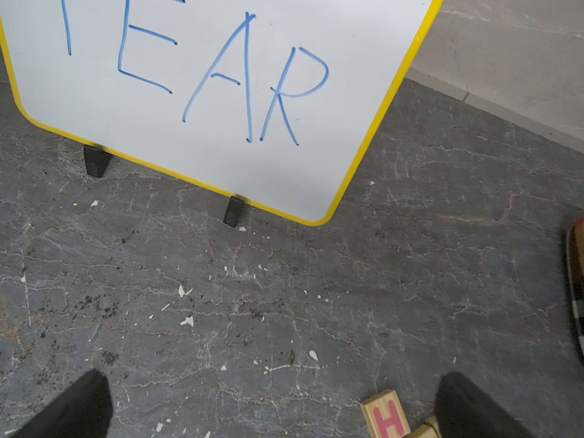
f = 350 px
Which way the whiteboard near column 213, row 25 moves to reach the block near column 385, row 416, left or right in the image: right.
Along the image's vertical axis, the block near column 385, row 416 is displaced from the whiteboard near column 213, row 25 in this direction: down.
